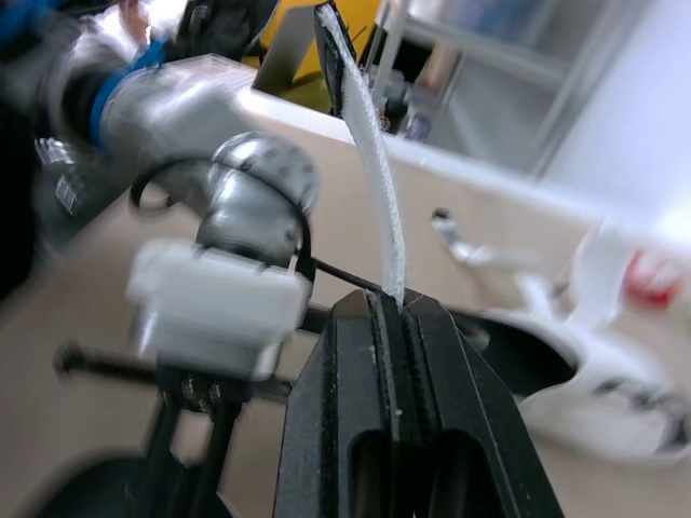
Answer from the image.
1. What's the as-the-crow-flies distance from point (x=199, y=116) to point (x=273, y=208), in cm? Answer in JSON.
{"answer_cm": 7.4}
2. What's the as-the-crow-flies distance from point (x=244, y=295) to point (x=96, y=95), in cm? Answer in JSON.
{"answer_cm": 19.4}
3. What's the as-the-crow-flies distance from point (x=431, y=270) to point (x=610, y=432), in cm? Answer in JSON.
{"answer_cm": 19.5}
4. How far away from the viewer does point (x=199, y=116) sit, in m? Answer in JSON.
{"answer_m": 0.229}
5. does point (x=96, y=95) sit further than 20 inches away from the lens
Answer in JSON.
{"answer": false}
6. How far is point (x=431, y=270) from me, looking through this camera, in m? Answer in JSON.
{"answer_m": 0.396}
